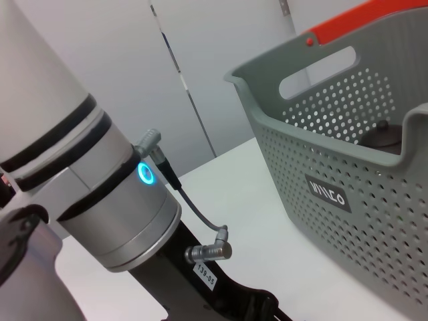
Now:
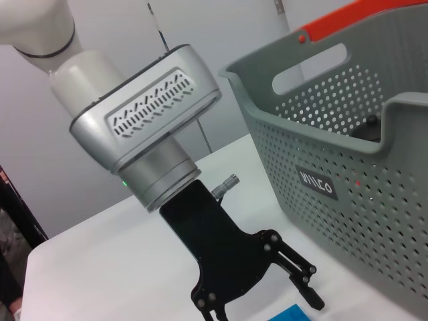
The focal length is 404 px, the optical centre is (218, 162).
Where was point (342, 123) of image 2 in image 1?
[351, 128]
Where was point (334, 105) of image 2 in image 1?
[342, 110]
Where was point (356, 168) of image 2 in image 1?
[372, 181]
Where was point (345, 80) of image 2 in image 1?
[354, 84]
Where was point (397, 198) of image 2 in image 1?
[417, 213]
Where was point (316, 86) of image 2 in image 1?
[324, 90]
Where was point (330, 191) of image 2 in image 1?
[342, 203]
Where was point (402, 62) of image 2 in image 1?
[414, 65]
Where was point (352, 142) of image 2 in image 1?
[368, 154]
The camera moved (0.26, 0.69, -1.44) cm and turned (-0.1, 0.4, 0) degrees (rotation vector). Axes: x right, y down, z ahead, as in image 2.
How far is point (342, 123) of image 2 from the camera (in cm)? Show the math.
Match in image 1: (351, 128)
Lens distortion: small
Corrected for the turn = (351, 128) rotated by (0.1, -0.4, 0) degrees = (348, 127)
Parallax in x = 348 - 342 = 6 px, too small to triangulate
Depth by eye ~ 53.4 cm
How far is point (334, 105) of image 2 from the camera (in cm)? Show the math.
Match in image 1: (342, 110)
Lens distortion: small
Corrected for the turn = (342, 110) rotated by (0.1, -0.4, 0) degrees = (339, 109)
Parallax in x = 339 - 334 = 5 px, too small to triangulate
Depth by eye ~ 52.3 cm
